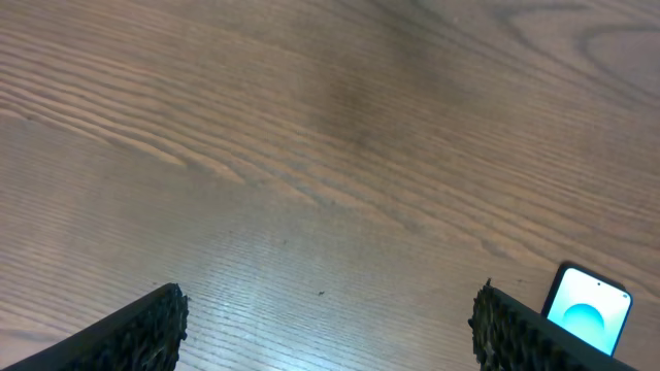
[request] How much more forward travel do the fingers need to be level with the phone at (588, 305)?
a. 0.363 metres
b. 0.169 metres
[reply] b. 0.169 metres
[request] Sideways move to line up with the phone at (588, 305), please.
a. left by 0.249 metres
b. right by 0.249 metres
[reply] b. right by 0.249 metres
